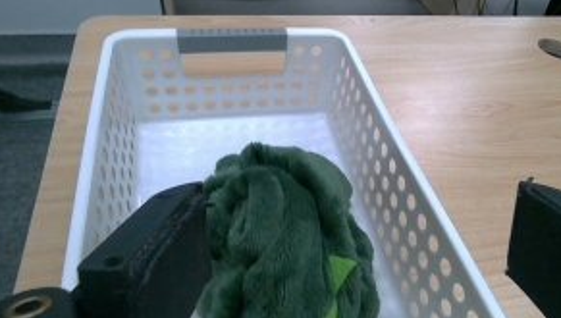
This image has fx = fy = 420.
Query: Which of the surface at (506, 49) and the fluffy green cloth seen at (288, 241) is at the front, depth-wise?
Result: the fluffy green cloth seen at (288, 241)
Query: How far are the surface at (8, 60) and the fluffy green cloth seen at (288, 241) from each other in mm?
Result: 1491 millimeters
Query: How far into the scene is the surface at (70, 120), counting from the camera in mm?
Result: 346 millimeters
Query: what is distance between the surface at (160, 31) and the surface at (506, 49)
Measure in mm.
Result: 399 millimeters
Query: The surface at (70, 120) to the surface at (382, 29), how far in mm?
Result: 342 millimeters
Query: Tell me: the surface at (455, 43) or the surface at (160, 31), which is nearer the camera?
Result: the surface at (160, 31)
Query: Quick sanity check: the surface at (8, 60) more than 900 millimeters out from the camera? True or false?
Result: true
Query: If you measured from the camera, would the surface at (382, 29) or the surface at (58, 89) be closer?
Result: the surface at (382, 29)
